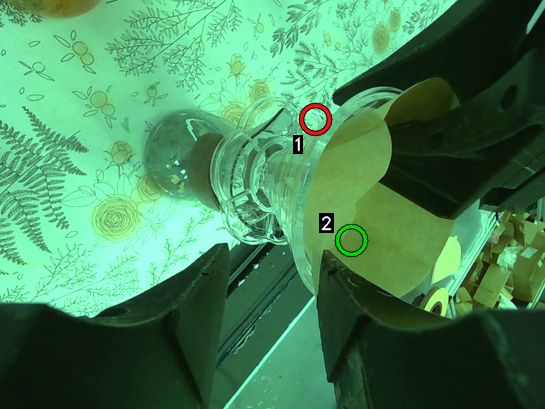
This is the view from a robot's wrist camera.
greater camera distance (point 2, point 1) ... point 1
